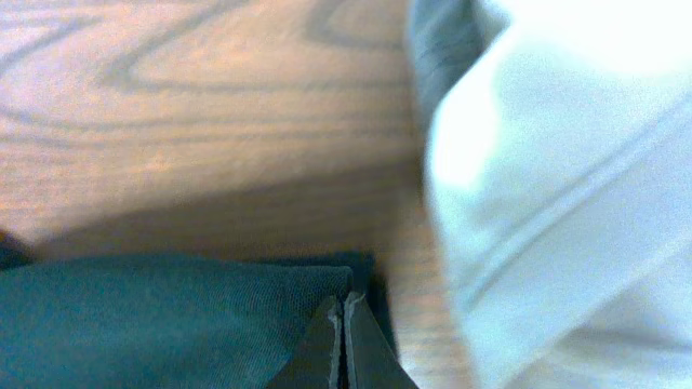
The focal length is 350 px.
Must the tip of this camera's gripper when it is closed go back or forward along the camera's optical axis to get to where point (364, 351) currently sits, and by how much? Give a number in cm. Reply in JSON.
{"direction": "back", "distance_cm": 2.9}

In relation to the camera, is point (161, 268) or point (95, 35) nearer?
point (161, 268)

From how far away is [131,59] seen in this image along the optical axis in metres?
0.224

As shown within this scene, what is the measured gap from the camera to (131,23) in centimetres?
22.7

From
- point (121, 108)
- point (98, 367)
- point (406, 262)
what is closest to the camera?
point (406, 262)

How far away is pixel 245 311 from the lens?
0.624 ft

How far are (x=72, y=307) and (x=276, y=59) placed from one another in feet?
0.624

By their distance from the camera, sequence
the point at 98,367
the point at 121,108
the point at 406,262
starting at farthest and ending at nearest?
the point at 121,108 > the point at 98,367 > the point at 406,262

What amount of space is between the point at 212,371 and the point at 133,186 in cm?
11.9

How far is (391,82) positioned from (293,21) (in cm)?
7.1

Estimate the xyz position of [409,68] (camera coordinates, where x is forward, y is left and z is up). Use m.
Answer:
(0.188, -0.036, 0.067)

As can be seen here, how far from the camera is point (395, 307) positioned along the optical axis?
176mm

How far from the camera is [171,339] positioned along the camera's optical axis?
195 millimetres

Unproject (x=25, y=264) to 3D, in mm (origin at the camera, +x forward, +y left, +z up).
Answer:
(220, 201, -45)

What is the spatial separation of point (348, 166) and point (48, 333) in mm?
204

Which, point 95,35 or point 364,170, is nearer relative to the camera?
point 364,170

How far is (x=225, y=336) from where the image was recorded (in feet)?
0.629

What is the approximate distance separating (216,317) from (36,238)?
0.448 ft

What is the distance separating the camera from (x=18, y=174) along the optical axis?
9.09 inches

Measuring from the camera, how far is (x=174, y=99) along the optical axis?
0.703 ft

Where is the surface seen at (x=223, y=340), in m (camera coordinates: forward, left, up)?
(0.192, 0.066, -0.081)

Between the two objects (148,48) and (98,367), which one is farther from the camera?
(148,48)

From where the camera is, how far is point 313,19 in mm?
202

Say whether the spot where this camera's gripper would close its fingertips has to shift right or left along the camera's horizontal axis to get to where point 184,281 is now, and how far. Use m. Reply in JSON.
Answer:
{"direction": "left", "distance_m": 0.090}

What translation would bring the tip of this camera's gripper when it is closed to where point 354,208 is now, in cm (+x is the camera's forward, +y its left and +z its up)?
(9.1, -0.6, 2.7)

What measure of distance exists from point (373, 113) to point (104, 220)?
17.6 centimetres

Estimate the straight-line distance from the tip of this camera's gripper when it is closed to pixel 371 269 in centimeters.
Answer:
8.7
